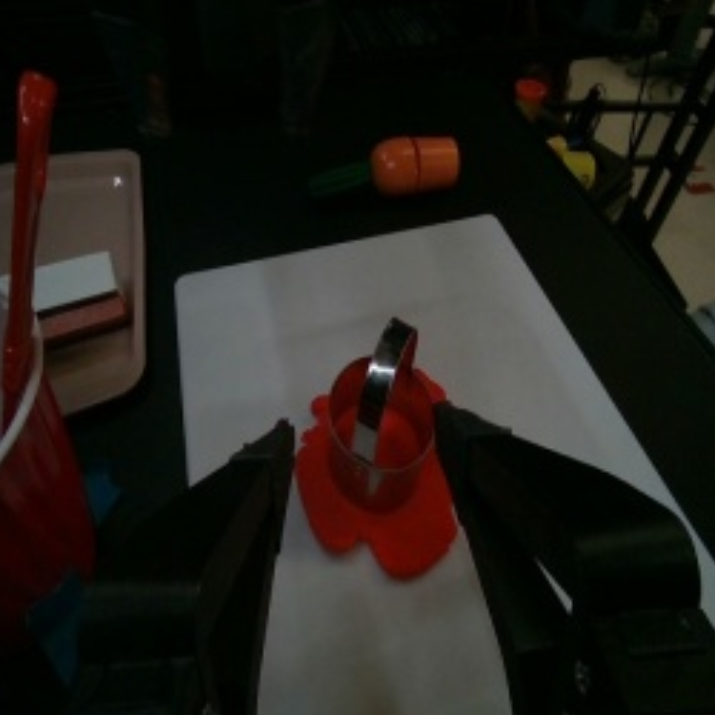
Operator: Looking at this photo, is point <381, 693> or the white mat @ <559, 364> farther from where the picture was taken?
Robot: The white mat @ <559, 364> is further away.
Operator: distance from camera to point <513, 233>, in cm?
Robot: That's 38.2 cm.
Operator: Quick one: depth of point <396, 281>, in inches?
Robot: It's about 13.3 in away.
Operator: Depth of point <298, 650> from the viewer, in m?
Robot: Somewhere near 0.208 m.
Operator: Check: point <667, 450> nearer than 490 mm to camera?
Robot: yes
